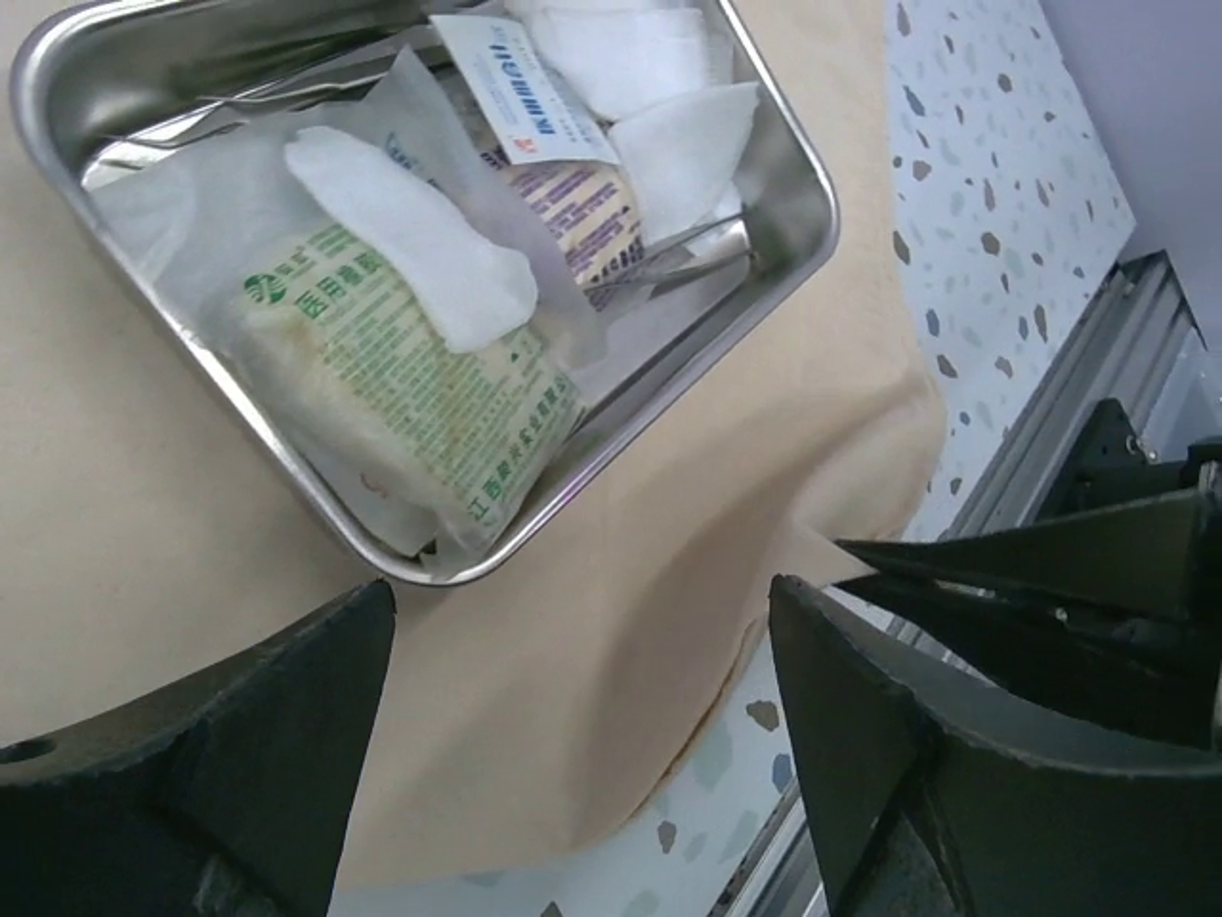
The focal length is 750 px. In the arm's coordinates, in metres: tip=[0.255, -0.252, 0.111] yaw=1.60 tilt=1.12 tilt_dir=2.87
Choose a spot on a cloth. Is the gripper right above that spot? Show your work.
Cloth: at (554, 686)
Spot straight below the gripper: (478, 592)
Offset right in the image ≈ 0.046 m
Offset up in the image ≈ -0.030 m
Image right, in the arm's axes = (cos(yaw), sin(yaw)) = (cos(1.60), sin(1.60)) = (-0.029, 1.000)
Image up, in the arm's axes = (-sin(yaw), cos(yaw)) = (-1.000, -0.029)
Move = offset right × image right + offset up × image up = 0.046 × (-0.029, 1.000) + (-0.030) × (-1.000, -0.029) = (0.029, 0.047) m
Target = tip + move = (0.255, -0.252) + (0.029, 0.047) = (0.284, -0.205) m
Length of the move = √(0.029² + 0.047²) = 0.055 m
Lined up (within 0.02 m)? 0.055 ≥ 0.02, so no
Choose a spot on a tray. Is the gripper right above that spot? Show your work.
Tray: at (121, 67)
Spot straight below the gripper: (478, 592)
Offset right in the image ≈ -0.092 m
Offset up in the image ≈ 0.123 m
Image right, in the arm's axes = (cos(yaw), sin(yaw)) = (cos(1.60), sin(1.60)) = (-0.029, 1.000)
Image up, in the arm's axes = (-sin(yaw), cos(yaw)) = (-1.000, -0.029)
Move = offset right × image right + offset up × image up = -0.092 × (-0.029, 1.000) + 0.123 × (-1.000, -0.029) = (-0.120, -0.096) m
Target = tip + move = (0.255, -0.252) + (-0.120, -0.096) = (0.135, -0.348) m
Length of the move = √((-0.120)² + (-0.096)²) = 0.154 m
Lined up (within 0.02 m)? 0.154 ≥ 0.02, so no
